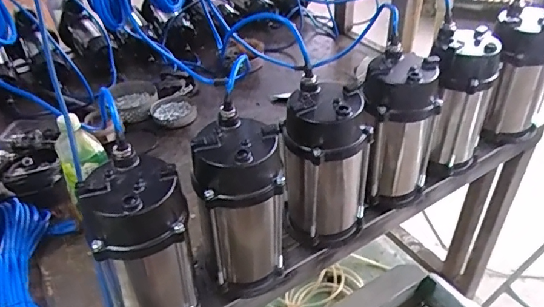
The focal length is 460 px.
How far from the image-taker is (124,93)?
112.2 centimetres

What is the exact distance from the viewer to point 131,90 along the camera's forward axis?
44.13 inches

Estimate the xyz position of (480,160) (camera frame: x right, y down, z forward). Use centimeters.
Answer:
(41.1, 1.4, 91.0)

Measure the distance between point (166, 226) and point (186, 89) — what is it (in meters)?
0.655

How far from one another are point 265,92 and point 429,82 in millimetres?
537

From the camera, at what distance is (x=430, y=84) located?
0.693m

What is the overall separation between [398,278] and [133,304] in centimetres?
39.2

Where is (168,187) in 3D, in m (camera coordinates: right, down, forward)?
(-0.121, 0.039, 0.537)

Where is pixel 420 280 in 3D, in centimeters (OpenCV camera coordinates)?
(23.0, 19.7, 71.6)

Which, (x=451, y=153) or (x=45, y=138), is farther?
(x=45, y=138)

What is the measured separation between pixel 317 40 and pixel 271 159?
34.80 inches

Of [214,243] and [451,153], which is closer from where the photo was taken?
[214,243]

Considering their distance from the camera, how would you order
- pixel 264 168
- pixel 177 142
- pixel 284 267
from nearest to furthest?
pixel 264 168
pixel 284 267
pixel 177 142

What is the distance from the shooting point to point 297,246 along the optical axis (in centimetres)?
77.9

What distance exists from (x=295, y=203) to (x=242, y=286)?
16.6cm

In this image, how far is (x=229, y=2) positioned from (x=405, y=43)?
51.8cm

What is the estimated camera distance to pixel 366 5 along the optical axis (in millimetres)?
1304

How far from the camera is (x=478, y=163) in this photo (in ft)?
2.965

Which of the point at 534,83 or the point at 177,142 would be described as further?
the point at 177,142

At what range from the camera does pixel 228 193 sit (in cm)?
58.6

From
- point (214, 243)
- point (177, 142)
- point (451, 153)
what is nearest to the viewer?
point (214, 243)

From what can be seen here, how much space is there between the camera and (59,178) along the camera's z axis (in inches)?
32.99

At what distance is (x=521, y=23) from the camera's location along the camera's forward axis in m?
0.822
